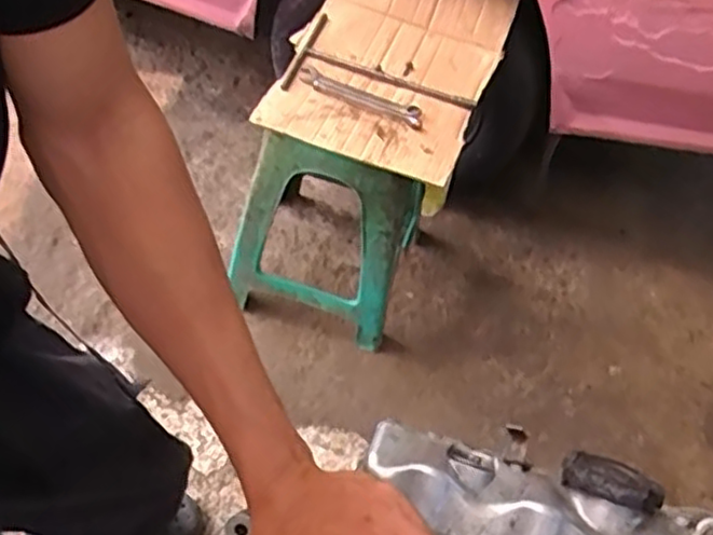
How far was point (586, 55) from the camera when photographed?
1.211m

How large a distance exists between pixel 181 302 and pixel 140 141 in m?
0.091

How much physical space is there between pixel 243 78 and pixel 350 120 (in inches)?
29.17

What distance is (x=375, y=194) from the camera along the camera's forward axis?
3.739 feet

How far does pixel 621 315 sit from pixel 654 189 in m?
0.368

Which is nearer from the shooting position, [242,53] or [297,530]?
[297,530]

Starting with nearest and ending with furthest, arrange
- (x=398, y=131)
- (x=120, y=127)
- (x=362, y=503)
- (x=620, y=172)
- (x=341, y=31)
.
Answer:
(x=120, y=127) < (x=362, y=503) < (x=398, y=131) < (x=341, y=31) < (x=620, y=172)

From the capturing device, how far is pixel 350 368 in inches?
55.28

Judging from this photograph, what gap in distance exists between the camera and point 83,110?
36.0 centimetres

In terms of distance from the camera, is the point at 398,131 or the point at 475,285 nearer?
the point at 398,131

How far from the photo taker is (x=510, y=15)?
121.1 cm

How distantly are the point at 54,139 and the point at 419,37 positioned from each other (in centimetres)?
96.1

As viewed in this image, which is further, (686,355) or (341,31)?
(686,355)

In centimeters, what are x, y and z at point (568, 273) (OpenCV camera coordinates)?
(46.0, 1.3, 157.9)

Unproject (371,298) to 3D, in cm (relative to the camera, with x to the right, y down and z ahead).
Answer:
(2.7, 5.5, 130.3)

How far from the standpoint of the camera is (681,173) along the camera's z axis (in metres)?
1.721

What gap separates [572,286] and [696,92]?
1.636 ft

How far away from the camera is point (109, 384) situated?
0.714m

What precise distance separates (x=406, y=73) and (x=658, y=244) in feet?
2.767

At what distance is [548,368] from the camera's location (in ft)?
4.749

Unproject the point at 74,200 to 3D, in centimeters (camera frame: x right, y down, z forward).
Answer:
(-15.2, -3.7, 39.5)

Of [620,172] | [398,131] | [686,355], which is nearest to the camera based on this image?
[398,131]

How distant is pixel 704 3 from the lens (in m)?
1.077
